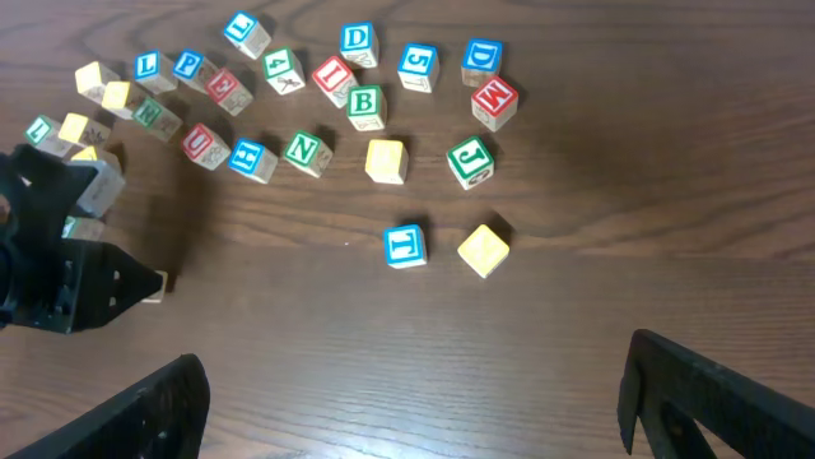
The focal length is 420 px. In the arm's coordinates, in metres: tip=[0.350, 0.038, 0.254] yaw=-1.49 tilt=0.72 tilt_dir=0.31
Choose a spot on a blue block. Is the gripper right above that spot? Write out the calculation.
Blue block: pixel (406, 245)
Spot straight below the gripper: (464, 351)
Offset right in the picture ≈ -0.043 m
Offset up in the picture ≈ 0.084 m
Picture right, in the arm's axes = (cos(yaw), sin(yaw)) = (cos(-1.49), sin(-1.49)) = (0.081, -0.997)
Picture up, in the arm's axes = (-sin(yaw), cos(yaw)) = (0.997, 0.081)
Move = offset right · picture right + offset up · picture up = -0.043 · (0.081, -0.997) + 0.084 · (0.997, 0.081) = (0.080, 0.050) m
New position = tip + move = (0.350, 0.038) + (0.080, 0.050) = (0.430, 0.088) m
Length of the move = √(0.080² + 0.050²) = 0.094 m
Lined up (within 0.02 m)? 0.094 ≥ 0.02, so no
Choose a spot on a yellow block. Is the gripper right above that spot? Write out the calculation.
Yellow block: pixel (484, 250)
Spot straight below the gripper: (464, 351)
Offset right in the picture ≈ 0.019 m
Offset up in the picture ≈ 0.078 m
Picture right, in the arm's axes = (cos(yaw), sin(yaw)) = (cos(-1.49), sin(-1.49)) = (0.081, -0.997)
Picture up, in the arm's axes = (-sin(yaw), cos(yaw)) = (0.997, 0.081)
Move = offset right · picture right + offset up · picture up = 0.019 · (0.081, -0.997) + 0.078 · (0.997, 0.081) = (0.079, -0.013) m
New position = tip + move = (0.350, 0.038) + (0.079, -0.013) = (0.429, 0.025) m
Length of the move = √(0.079² + (-0.013)²) = 0.080 m
Lined up (within 0.02 m)? 0.080 ≥ 0.02, so no
